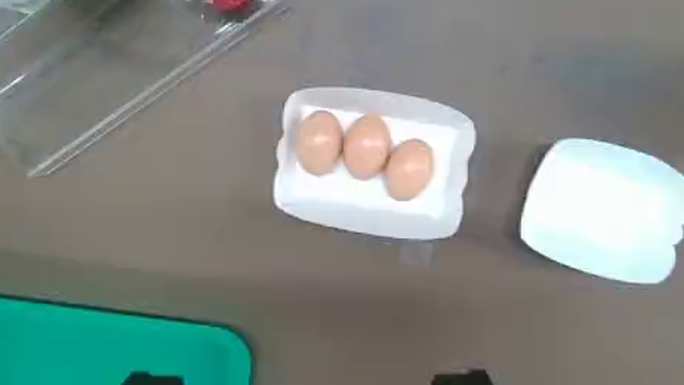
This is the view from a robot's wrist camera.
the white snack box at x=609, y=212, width I'd put it at 15.0 centimetres.
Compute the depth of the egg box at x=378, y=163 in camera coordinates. The depth is 51.6 centimetres.
